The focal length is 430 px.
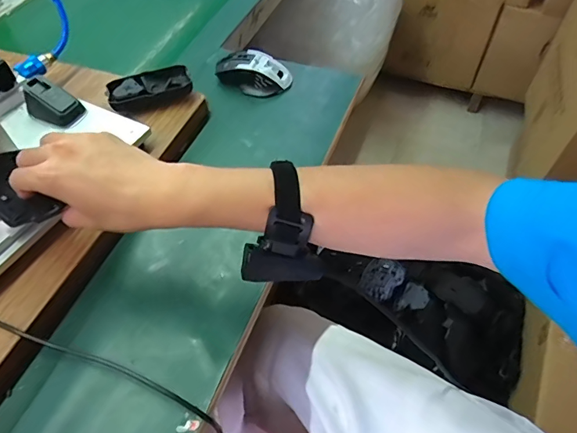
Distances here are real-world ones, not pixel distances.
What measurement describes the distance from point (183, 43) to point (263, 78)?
202 millimetres

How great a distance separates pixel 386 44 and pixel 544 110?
23.54 inches

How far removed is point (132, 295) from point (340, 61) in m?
1.00

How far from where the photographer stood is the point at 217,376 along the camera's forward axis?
39.0 cm

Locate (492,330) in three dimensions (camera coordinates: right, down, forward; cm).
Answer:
(38.8, 21.7, 83.0)

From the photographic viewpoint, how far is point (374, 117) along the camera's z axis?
1771 millimetres

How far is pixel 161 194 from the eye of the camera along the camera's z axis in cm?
33.3

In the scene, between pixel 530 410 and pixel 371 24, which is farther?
pixel 371 24

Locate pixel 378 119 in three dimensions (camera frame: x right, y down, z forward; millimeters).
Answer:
(372, -400, 1775)

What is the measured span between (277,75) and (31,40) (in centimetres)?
56.2

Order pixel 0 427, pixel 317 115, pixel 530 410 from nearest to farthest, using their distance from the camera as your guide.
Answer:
1. pixel 0 427
2. pixel 317 115
3. pixel 530 410

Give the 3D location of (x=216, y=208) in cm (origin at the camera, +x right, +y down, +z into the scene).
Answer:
(-5.7, -0.6, 33.7)

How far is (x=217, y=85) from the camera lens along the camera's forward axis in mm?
631

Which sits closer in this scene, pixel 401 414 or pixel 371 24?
pixel 401 414

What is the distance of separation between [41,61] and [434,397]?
25.57 inches

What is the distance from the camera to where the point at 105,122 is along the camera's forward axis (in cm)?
52.0

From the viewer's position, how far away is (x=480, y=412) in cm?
49.5

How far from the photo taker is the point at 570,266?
28.7 cm

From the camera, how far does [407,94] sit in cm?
176.7

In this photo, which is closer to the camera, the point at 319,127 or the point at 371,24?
the point at 319,127

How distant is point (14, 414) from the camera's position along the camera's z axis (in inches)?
14.71

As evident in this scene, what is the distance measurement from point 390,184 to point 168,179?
0.572 feet

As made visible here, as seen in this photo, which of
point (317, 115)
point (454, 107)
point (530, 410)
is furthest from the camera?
point (454, 107)
